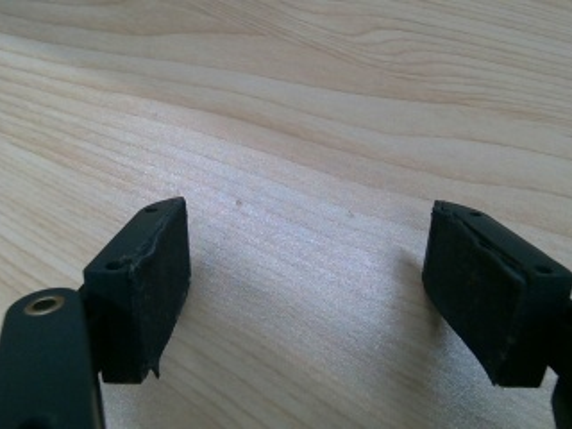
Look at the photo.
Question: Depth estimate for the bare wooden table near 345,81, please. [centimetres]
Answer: 14.2 centimetres

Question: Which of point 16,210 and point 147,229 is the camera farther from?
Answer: point 16,210

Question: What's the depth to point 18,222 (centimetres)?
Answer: 11.1 centimetres

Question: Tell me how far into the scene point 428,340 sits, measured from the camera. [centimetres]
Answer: 9.9 centimetres

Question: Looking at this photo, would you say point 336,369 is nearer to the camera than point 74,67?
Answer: yes

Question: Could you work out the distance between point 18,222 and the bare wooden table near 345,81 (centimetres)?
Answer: 11.6 centimetres

